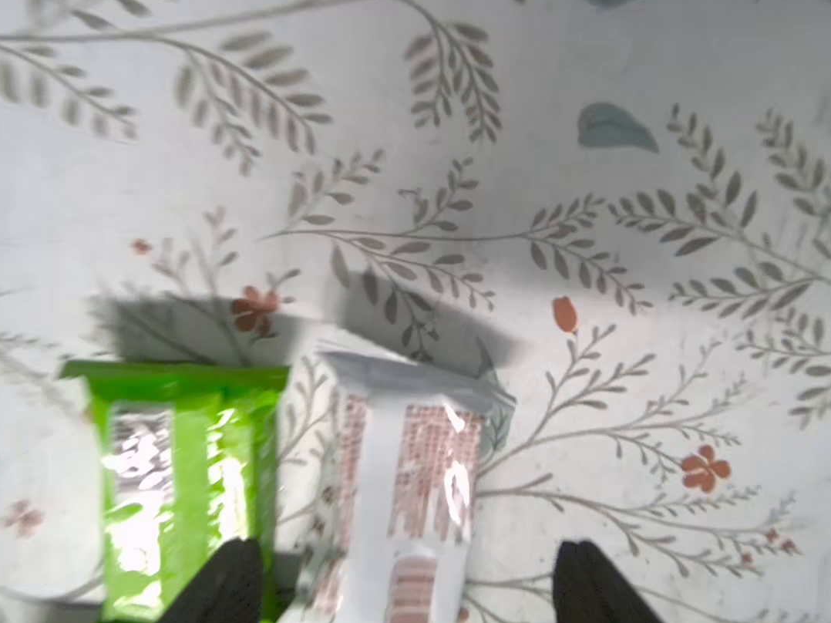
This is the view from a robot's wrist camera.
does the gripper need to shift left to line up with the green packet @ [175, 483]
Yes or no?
Yes

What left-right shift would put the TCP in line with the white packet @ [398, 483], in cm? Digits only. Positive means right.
-0.5

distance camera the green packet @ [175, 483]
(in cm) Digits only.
13.3

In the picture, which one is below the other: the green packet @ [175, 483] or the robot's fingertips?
The robot's fingertips

